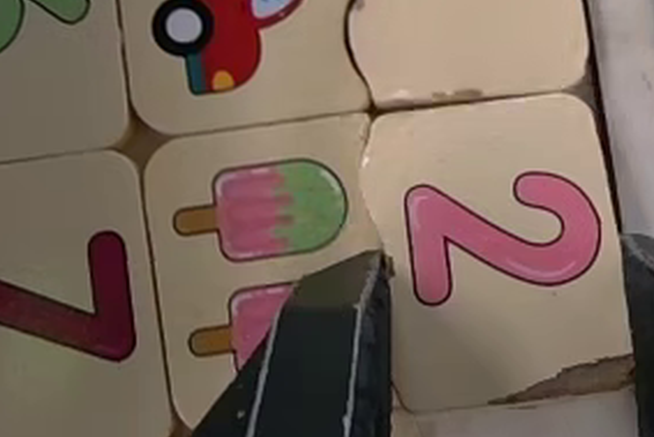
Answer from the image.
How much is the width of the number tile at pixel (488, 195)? Measured across, the number tile at pixel (488, 195) comes to 1 inch.
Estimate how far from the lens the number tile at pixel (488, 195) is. Measured from the camera, the number tile at pixel (488, 195) is 4 inches away.
